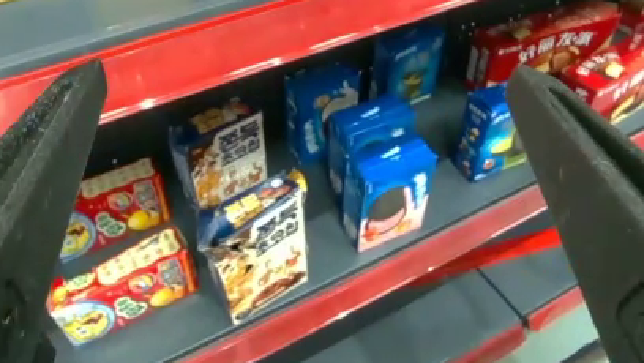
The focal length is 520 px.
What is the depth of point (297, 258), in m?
0.579
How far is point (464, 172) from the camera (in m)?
0.712
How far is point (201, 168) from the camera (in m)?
0.603
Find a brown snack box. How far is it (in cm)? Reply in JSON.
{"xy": [543, 40], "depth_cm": 76.8}
